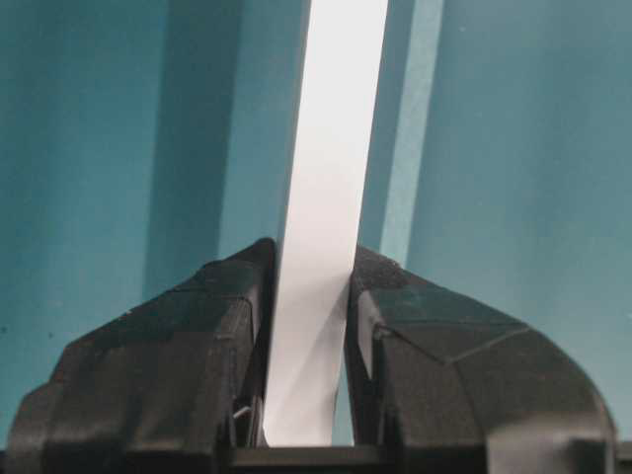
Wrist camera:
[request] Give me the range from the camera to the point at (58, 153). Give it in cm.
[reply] 25.4 centimeters.
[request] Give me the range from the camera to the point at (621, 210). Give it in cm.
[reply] 26.4 centimeters.
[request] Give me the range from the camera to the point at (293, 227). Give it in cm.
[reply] 11.8 centimeters.
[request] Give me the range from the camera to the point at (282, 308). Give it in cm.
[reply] 12.1 centimeters.
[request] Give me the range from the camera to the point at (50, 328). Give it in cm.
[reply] 26.6 centimeters.
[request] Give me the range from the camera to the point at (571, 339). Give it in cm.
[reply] 27.3 centimeters.
